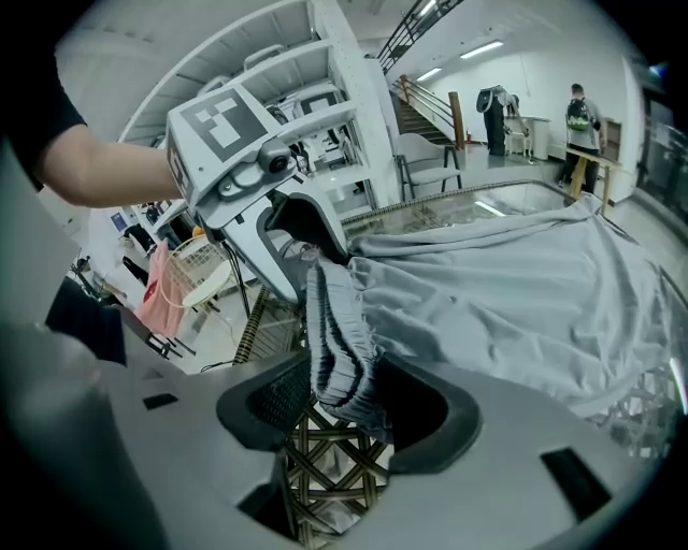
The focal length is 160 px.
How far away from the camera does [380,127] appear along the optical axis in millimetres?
1030

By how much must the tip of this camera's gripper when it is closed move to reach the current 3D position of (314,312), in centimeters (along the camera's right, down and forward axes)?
(-1.9, -2.2, 2.8)

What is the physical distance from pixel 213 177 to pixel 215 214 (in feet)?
0.095

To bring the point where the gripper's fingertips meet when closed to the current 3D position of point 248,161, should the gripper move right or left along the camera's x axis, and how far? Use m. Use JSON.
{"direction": "left", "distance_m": 0.072}

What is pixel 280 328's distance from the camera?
170mm

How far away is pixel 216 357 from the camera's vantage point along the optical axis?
1.039m

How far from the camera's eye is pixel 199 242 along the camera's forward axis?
3.295ft

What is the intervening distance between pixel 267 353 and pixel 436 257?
0.643 feet

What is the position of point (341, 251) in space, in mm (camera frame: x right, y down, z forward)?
(-4, -25, 174)

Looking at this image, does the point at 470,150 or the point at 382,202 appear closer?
the point at 382,202

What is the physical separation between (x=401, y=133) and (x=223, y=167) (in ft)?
12.568

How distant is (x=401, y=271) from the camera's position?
143 mm

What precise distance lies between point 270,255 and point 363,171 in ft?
3.690

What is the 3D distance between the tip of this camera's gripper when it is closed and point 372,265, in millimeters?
82

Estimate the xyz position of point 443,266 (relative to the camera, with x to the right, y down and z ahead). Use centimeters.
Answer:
(9.2, -0.8, 13.9)

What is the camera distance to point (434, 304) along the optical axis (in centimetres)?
12.1

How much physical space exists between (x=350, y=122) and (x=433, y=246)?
61.65 inches

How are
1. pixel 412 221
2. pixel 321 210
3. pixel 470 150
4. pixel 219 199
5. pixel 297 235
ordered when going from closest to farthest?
pixel 219 199 < pixel 321 210 < pixel 297 235 < pixel 412 221 < pixel 470 150

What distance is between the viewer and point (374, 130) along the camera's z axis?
1.046 m

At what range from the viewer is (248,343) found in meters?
0.154

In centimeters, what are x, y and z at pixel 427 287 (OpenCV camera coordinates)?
(7.0, 1.1, 13.0)

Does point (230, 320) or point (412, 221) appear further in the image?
point (230, 320)

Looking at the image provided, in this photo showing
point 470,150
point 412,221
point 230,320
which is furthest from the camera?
point 470,150

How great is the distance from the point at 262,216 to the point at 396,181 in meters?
1.553

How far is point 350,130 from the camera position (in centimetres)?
114.6

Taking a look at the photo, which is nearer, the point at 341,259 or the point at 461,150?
the point at 341,259

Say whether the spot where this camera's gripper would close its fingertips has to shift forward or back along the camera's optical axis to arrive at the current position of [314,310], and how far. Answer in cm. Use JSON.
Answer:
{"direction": "forward", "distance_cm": 2.9}
